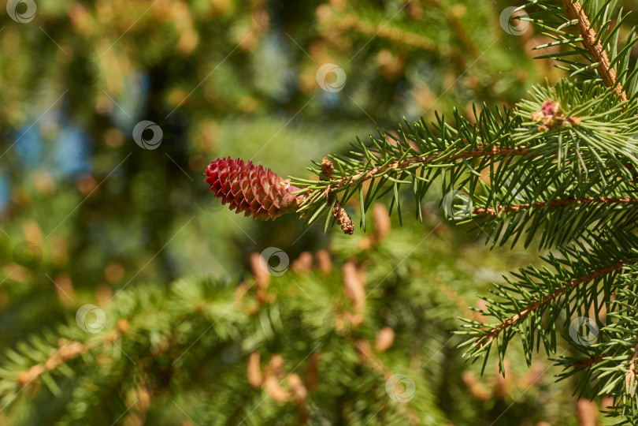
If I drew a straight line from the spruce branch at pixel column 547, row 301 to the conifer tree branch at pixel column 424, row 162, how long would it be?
8.3 cm
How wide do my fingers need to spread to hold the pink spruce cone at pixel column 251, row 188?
2.0 cm
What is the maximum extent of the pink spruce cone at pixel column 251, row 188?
3.9 cm
